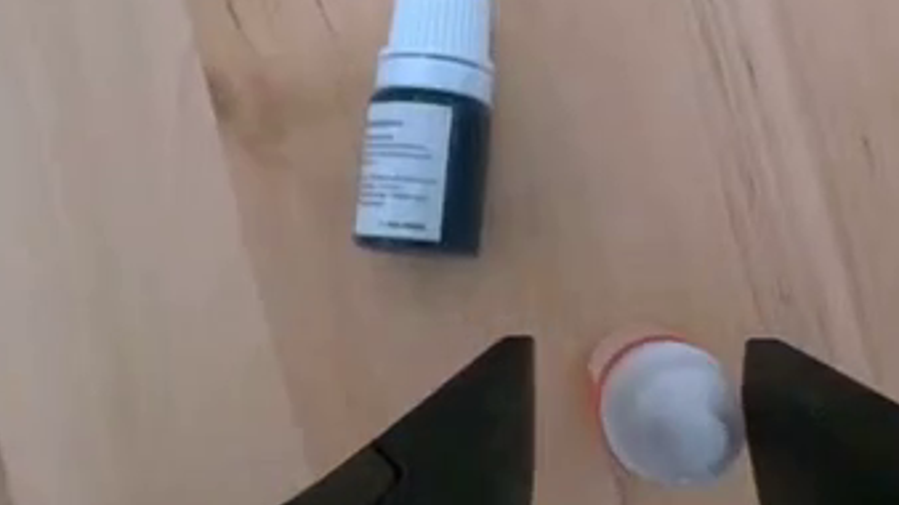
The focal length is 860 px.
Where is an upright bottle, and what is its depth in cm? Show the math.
Pixel: (658, 407)
Edges: (601, 424), (735, 391)
Apparent size = √((735 − 601)² + (424 − 391)²) = 138 px
True size ≈ 1.7 cm
Depth = focal length × true size ÷ apparent size = 860 × 1.7 ÷ 138 = 10.6 cm
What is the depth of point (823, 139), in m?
0.15
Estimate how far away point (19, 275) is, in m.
0.14
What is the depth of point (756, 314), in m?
0.14
